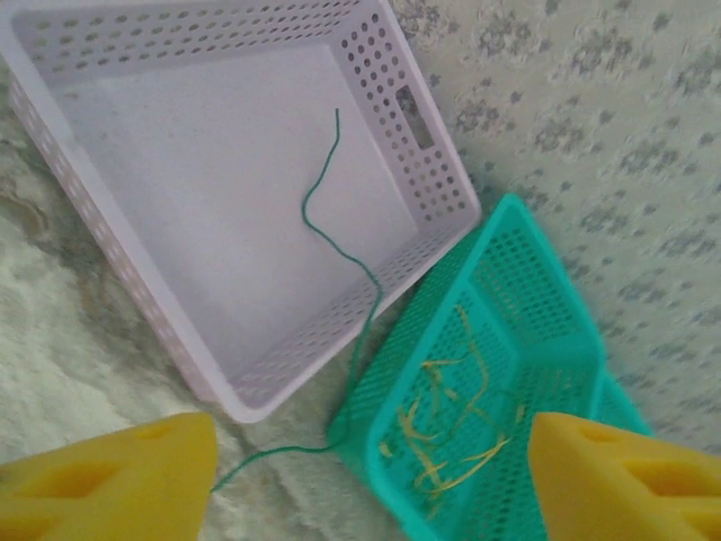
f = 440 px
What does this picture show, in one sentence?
A pale, nearly empty plastic basket with a green string draped over its edge sits beside a teal basket holding yellowish strands, with yellow gripper fingers at the bottom of the view.
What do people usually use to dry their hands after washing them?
A towel
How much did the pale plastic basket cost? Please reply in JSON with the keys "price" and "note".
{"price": null, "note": "The photo doesn't show what the basket cost, so I can't tell."}
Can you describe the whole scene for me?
Two perforated plastic baskets, one pale and one teal, sit at an angle between a marbled surface and a floral-patterned one. A green string runs out of the pale basket and down past the teal one, which has some thin yellowish strands inside. Two blurry yellow gripper fingers poke in from the lower corners.
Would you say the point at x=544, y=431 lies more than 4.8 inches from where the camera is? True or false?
false
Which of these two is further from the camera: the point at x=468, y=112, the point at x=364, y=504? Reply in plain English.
Given the point at x=468, y=112 and the point at x=364, y=504, the farther one from the lens is the point at x=468, y=112.
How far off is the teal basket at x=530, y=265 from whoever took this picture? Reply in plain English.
The teal basket at x=530, y=265 appears at a camera distance of 20.6 inches.
